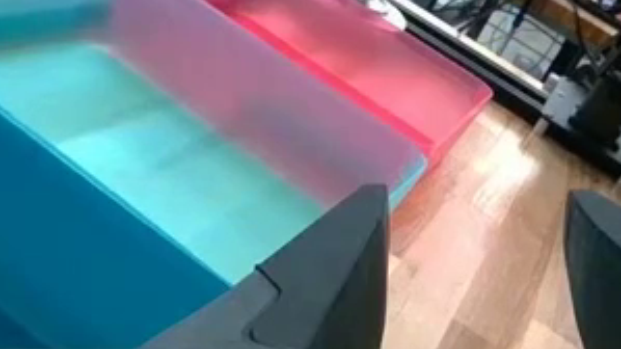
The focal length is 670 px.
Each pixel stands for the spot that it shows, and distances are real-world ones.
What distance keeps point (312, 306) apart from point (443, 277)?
36.5 centimetres

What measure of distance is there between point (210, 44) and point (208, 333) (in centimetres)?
38.7

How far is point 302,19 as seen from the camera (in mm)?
609

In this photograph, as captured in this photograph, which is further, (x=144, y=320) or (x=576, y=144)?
(x=576, y=144)

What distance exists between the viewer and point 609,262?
0.08 metres

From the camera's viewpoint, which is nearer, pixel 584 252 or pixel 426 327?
pixel 584 252

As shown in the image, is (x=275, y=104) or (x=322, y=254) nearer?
(x=322, y=254)

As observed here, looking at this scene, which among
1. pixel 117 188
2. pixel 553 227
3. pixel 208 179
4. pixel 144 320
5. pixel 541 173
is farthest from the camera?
pixel 541 173

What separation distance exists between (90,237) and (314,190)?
0.605ft

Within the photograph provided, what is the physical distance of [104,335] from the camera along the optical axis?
269mm

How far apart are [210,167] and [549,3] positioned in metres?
1.55

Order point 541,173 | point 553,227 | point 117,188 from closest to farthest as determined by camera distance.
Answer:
point 117,188, point 553,227, point 541,173

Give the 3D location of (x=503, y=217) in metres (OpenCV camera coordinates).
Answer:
(0.152, 0.034, 0.519)

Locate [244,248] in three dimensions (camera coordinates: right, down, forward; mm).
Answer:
(-33, 38, 370)

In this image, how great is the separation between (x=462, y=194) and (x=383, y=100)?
12.0 cm

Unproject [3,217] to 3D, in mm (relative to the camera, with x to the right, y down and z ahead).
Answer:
(-112, 15, 276)

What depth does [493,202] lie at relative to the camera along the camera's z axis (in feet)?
1.75

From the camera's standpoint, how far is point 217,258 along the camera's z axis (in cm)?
35.4

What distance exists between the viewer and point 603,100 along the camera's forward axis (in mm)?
688

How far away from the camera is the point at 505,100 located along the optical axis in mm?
745

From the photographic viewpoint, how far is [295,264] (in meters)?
0.08

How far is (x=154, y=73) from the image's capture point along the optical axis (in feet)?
1.52

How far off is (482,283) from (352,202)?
353mm
